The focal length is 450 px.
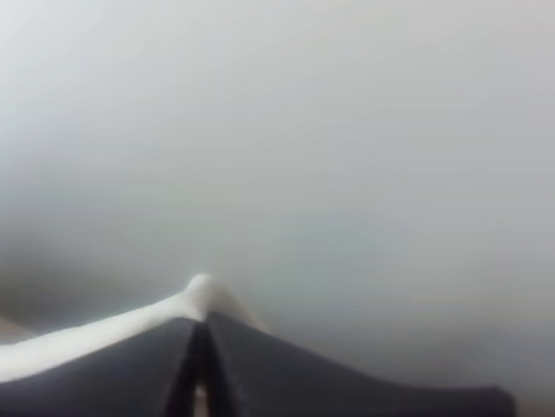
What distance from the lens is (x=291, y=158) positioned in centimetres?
33.1

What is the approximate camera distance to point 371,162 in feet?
1.058

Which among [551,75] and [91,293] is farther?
[91,293]

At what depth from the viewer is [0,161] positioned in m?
0.375

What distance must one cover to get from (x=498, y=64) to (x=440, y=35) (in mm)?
48

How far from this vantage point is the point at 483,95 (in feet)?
0.944

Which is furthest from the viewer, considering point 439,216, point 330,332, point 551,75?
point 330,332

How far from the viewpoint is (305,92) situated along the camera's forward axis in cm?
30.9

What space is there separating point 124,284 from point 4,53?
24.9 centimetres

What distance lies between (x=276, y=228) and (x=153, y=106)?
137mm

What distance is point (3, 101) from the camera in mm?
347

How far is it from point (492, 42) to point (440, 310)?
0.221 m

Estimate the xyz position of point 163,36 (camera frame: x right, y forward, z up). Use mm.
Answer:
(-81, 305, 128)

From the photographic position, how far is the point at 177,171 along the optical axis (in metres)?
0.350

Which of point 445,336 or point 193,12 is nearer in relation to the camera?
point 193,12

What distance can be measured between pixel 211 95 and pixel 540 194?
0.268 meters

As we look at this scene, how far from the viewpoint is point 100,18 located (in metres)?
0.305

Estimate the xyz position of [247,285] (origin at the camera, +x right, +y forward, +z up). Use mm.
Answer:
(-25, 382, -67)

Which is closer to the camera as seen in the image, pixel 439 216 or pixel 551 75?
pixel 551 75

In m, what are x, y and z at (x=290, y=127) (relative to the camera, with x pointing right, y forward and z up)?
(0.010, 0.322, 0.059)

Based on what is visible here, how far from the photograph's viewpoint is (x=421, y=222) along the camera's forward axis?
335mm

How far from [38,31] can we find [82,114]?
85mm

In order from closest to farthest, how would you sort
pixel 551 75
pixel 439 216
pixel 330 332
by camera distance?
1. pixel 551 75
2. pixel 439 216
3. pixel 330 332
